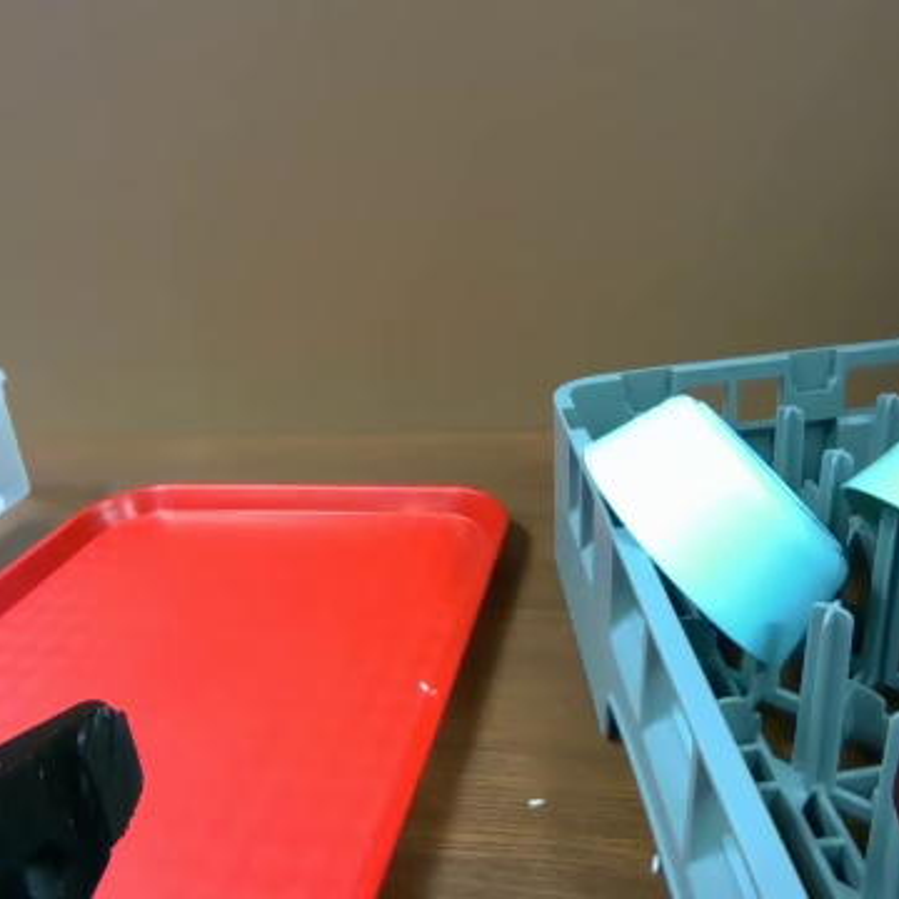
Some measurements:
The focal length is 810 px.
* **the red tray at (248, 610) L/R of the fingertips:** left
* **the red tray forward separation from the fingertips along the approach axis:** 29.9 cm
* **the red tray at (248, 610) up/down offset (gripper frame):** down: 19.8 cm
